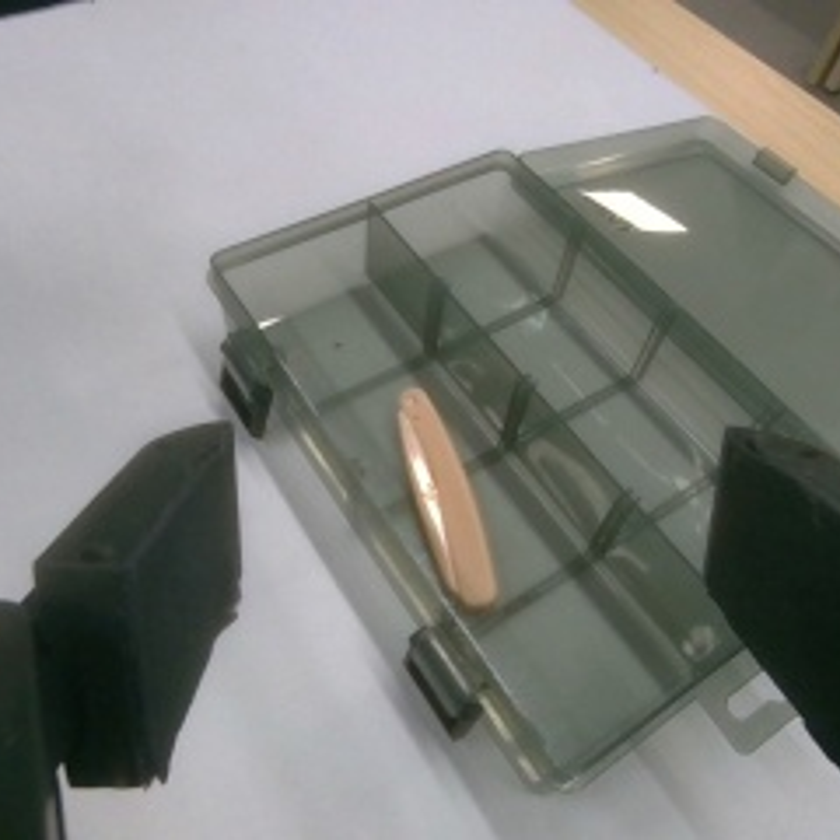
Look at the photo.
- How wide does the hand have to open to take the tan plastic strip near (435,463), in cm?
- 1.8 centimetres
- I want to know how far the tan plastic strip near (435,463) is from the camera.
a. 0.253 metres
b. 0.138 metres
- a
